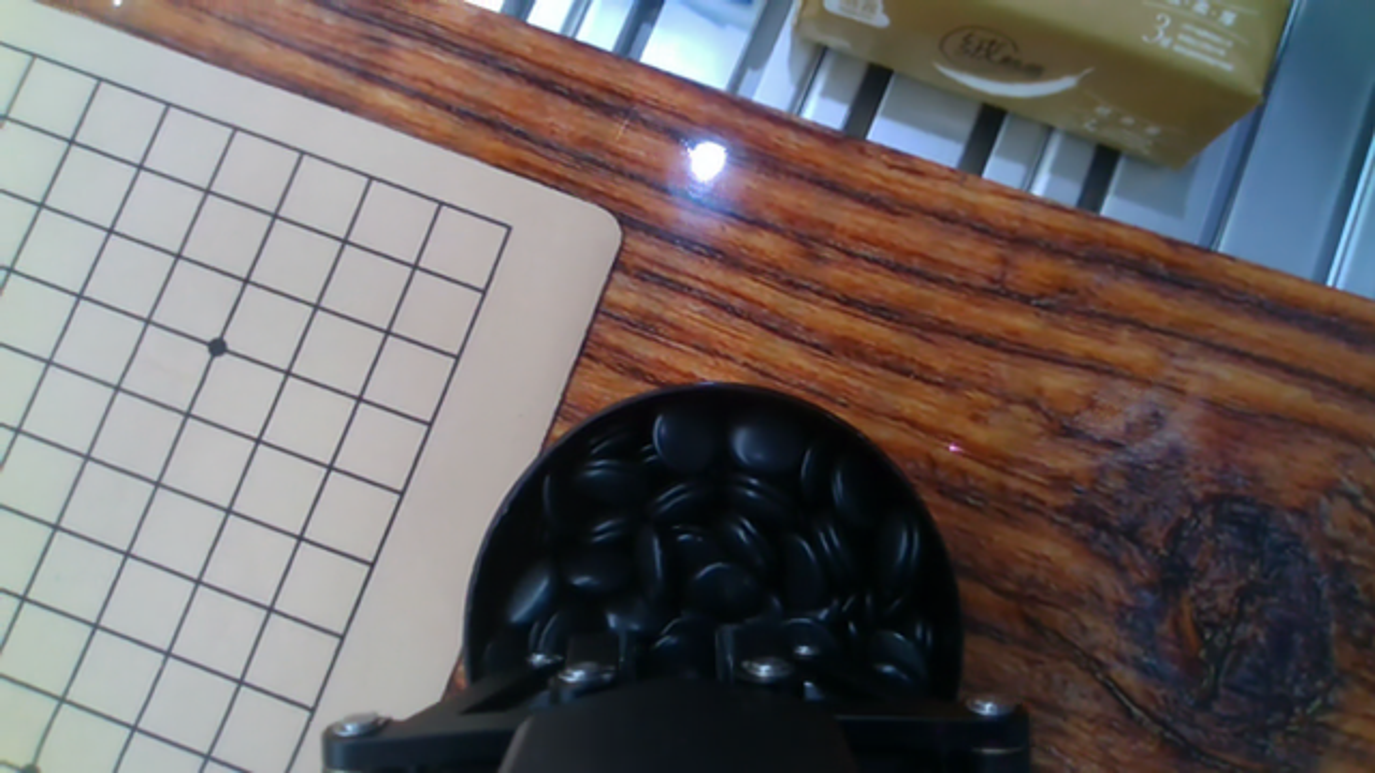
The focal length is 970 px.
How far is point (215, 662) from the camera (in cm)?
29.0
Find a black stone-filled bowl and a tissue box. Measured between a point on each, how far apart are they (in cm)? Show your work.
Black stone-filled bowl: at (714, 512), depth ≈ 26.1 cm
Tissue box: at (1139, 74), depth ≈ 27.6 cm
Gap in the image plane ≈ 17.2 cm
Depth gap = 27.6 − 26.1 = 1.5 cm
Total distance = √(gap in the image plane² + depth gap²) = √(17.2² + 1.5²) = 17.3 cm
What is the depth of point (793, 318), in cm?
30.9
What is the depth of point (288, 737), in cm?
28.8
